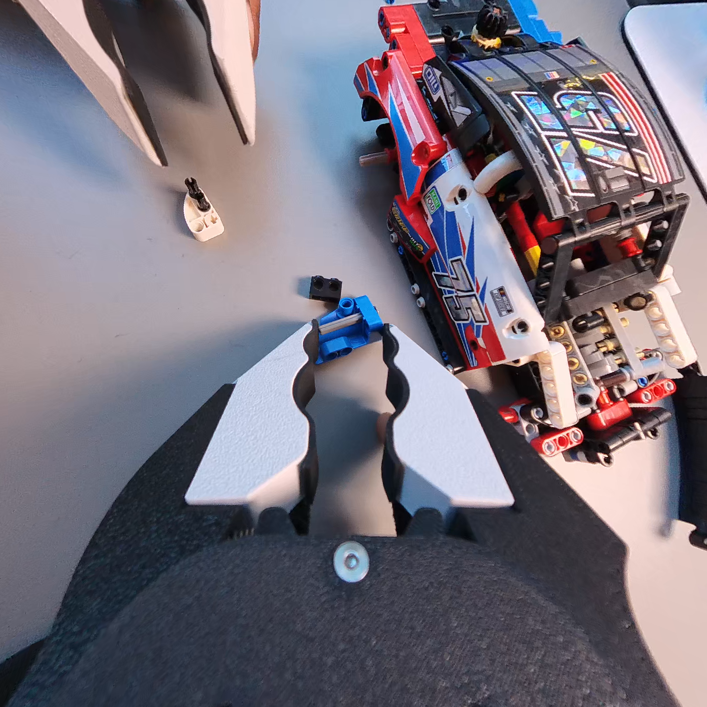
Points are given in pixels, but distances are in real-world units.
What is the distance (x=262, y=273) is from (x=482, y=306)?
0.111 meters

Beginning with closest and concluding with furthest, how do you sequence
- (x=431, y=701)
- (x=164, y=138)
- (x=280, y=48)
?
(x=431, y=701) < (x=164, y=138) < (x=280, y=48)

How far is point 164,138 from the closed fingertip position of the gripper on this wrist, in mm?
143

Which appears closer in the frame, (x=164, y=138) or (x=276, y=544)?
(x=276, y=544)

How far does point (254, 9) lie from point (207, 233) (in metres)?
0.099

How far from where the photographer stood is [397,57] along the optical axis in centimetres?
13.5

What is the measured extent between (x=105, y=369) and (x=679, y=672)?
1.074 ft

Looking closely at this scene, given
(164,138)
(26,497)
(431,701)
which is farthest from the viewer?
(164,138)

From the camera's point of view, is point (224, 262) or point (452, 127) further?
point (224, 262)

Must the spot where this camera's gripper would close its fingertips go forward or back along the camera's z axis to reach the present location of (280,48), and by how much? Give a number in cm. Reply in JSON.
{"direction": "forward", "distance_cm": 2.9}

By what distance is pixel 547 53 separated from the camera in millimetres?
133

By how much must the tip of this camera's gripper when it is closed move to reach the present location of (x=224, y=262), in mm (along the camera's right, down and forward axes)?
(-67, -33, 1)

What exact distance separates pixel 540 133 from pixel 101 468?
22.3cm

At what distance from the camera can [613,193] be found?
0.113 meters

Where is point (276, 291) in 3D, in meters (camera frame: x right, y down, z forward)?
(-0.040, -0.033, 0.156)

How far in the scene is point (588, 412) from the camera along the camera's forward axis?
0.466ft

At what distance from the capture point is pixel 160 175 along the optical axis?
0.155 metres

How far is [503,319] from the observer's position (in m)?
0.128

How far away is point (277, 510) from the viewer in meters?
0.060

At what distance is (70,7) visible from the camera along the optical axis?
3.70 inches

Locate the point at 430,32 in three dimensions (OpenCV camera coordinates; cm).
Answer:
(3.7, -15.3, 14.1)

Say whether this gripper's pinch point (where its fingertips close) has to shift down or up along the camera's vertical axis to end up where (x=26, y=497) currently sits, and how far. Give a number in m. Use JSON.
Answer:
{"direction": "down", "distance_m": 0.074}

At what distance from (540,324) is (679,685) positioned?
8.27 inches

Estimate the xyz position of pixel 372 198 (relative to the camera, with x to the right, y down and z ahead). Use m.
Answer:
(0.011, -0.091, 0.175)

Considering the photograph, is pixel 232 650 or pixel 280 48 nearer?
pixel 232 650

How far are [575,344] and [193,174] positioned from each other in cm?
21.1

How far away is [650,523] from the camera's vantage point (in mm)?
169
